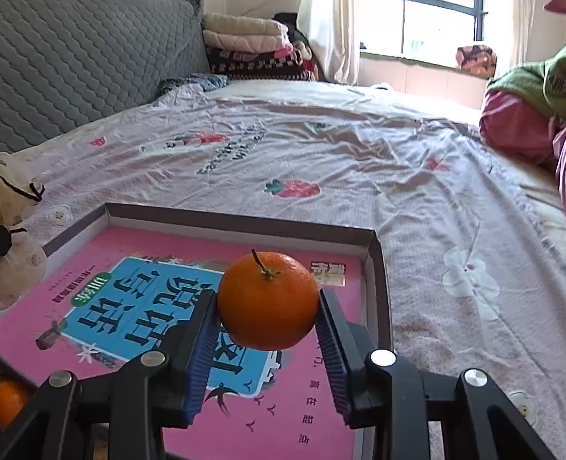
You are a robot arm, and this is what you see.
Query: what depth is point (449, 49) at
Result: 228.9 cm
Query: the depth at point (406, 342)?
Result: 21.0 cm
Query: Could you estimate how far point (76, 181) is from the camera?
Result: 42.1 cm
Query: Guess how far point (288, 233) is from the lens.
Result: 30.4 cm
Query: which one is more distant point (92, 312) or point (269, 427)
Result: point (92, 312)
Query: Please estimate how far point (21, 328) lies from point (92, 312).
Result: 7.0 cm
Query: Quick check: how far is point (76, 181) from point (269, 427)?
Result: 45.8 cm
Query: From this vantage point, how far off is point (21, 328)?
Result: 18.5 cm
